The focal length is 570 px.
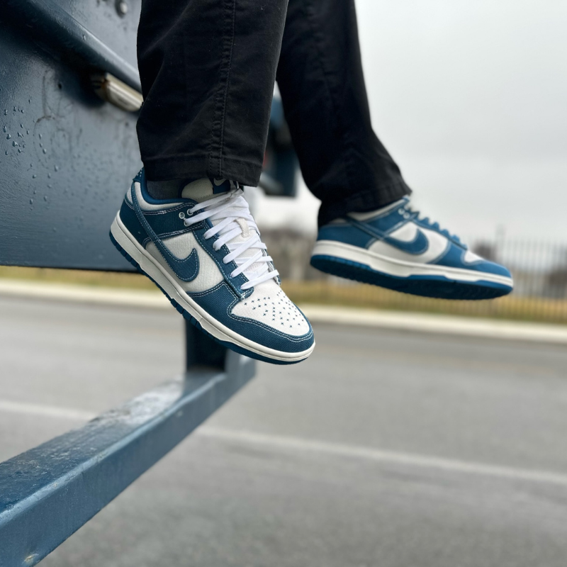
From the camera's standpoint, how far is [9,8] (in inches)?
28.3

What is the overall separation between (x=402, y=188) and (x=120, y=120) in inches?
21.9

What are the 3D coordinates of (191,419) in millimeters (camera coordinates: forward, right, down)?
(1188, -193, 285)

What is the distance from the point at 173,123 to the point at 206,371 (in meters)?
0.80

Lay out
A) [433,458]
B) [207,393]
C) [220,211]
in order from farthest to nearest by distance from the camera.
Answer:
[433,458] → [207,393] → [220,211]

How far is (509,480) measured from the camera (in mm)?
2283

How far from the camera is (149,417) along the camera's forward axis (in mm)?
1017

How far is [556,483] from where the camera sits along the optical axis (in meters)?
2.29

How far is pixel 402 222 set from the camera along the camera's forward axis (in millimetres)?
1098

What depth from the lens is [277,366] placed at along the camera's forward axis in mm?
4641

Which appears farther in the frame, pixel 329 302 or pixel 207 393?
pixel 329 302

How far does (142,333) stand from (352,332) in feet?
10.8

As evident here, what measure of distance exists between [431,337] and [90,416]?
6376mm

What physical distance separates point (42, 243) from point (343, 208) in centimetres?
53

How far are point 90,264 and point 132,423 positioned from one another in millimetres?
297

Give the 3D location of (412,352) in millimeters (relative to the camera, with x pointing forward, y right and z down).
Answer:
(6297, 1433, 766)

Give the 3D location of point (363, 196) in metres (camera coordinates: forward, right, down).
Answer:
(1.06, 0.15, -0.16)

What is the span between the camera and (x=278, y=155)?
7.55 feet

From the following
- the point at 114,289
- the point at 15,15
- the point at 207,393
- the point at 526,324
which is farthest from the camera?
the point at 114,289

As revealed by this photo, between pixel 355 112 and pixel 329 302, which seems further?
pixel 329 302

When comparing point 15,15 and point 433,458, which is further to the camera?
point 433,458

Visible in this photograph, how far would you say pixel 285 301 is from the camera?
89 cm

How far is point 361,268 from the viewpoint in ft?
3.56
